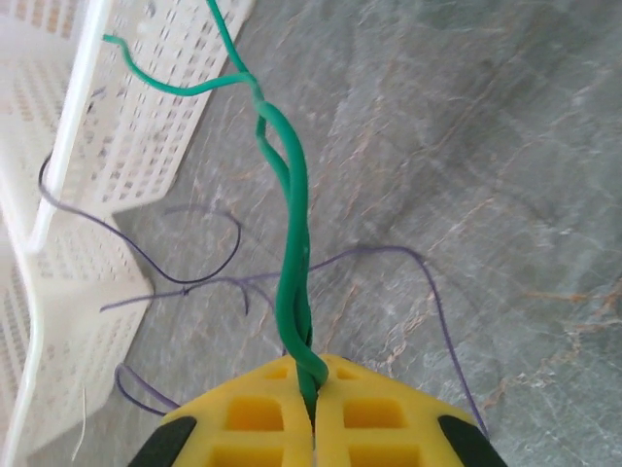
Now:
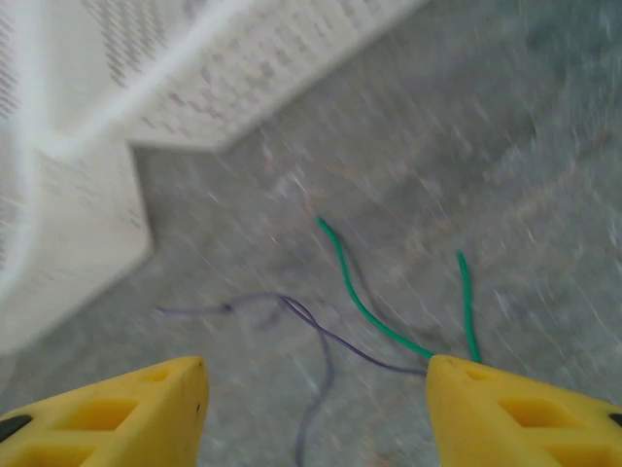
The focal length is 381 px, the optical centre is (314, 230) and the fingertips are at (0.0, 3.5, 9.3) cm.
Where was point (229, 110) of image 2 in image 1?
[154, 166]
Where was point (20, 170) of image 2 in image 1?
[22, 274]
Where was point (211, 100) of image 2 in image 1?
[132, 166]
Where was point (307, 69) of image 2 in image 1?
[193, 110]
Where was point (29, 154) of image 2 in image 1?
[22, 257]
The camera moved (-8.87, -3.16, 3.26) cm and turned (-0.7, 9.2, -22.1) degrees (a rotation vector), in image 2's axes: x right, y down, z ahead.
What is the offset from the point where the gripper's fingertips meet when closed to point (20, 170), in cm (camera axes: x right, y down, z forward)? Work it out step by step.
In image 1: (22, 274)
Lens distortion: small
Without the rotation = (22, 274) rotated by (0.7, -9.2, 22.1) degrees = (-82, 132)
Parallax in x = -82 − 20 = -102 px
Pixels from centre = -82 − 314 = -396 px
Depth = (focal length × move right − pixels from centre × move ahead) / parallax = (381 × (-8.87) − (-396) × 3.26) / (-102) = (-3379.47 − (-1290.96)) / (-102) = -2088.51 / (-102) = 20.5 cm
Right of the camera ≈ -16.0 cm
Down from the camera ≈ -3.2 cm
Offset = (right, down, depth) − fingertips = (-16.0, -3.2, 20.5) − (0.0, 3.5, 9.3) = (-16.0, -6.7, 11.2) cm
Between the fingers? no
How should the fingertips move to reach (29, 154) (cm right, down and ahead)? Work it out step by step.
In image 1: (22, 257)
Lens distortion: small
Without the rotation = (22, 257) rotated by (0.7, -9.2, 22.1) degrees = (-74, 114)
Parallax in x = -74 − 29 = -103 px
Pixels from centre = -74 − 314 = -388 px
Depth = (focal length × move right − pixels from centre × move ahead) / parallax = (381 × (-8.87) − (-388) × 3.26) / (-103) = (-3379.47 − (-1264.88)) / (-103) = -2114.59 / (-103) = 20.5 cm
Right of the camera ≈ -15.5 cm
Down from the camera ≈ -4.2 cm
Offset = (right, down, depth) − fingertips = (-15.5, -4.2, 20.5) − (0.0, 3.5, 9.3) = (-15.5, -7.7, 11.2) cm
Between the fingers? no
